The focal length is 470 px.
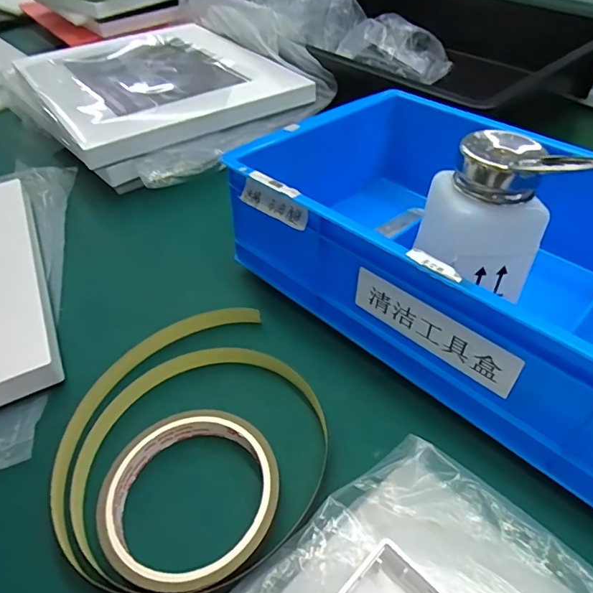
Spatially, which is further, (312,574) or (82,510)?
(82,510)

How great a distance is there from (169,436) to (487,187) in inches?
8.47

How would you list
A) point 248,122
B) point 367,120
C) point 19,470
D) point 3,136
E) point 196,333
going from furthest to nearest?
1. point 3,136
2. point 248,122
3. point 367,120
4. point 196,333
5. point 19,470

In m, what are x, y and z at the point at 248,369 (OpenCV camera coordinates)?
(-0.031, 0.047, 0.307)

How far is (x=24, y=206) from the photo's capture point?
1.443 ft

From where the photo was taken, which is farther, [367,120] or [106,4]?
[106,4]

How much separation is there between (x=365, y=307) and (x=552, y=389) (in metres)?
0.108

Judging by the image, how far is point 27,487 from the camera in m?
0.254

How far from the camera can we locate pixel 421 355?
0.269 metres

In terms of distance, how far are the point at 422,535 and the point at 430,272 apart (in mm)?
125

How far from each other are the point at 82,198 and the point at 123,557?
347 millimetres

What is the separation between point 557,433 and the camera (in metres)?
0.230

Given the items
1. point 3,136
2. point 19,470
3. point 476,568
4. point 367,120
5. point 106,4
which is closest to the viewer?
point 476,568

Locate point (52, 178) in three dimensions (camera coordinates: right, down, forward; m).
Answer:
(-0.246, -0.119, 0.480)

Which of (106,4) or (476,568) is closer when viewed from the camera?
(476,568)

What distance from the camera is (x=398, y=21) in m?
0.633

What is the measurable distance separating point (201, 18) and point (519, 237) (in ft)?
2.015

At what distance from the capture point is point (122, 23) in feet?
2.310

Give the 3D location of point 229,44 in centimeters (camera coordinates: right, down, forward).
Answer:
(-8.7, -32.9, 61.9)

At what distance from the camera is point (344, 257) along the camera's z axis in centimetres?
27.8

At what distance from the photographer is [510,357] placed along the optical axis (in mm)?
229

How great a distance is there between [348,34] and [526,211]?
1.504 feet

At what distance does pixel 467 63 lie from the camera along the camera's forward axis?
63.2 cm
